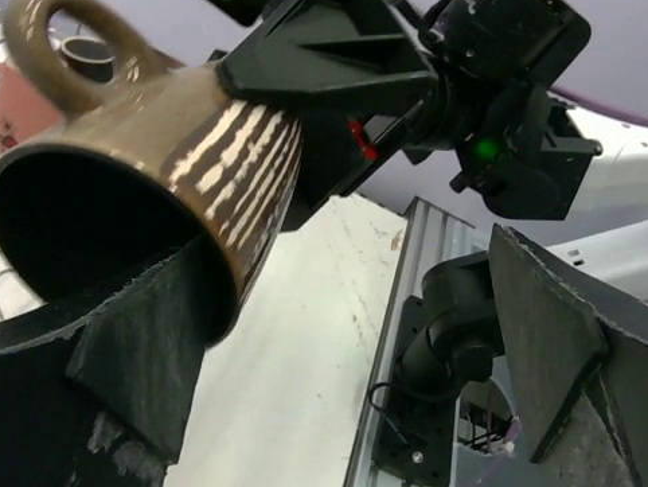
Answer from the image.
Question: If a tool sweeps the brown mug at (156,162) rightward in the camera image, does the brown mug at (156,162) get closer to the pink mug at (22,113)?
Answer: no

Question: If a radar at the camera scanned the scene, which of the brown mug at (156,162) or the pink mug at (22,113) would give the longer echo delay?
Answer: the pink mug

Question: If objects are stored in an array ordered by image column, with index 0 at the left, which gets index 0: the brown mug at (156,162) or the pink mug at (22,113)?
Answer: the pink mug

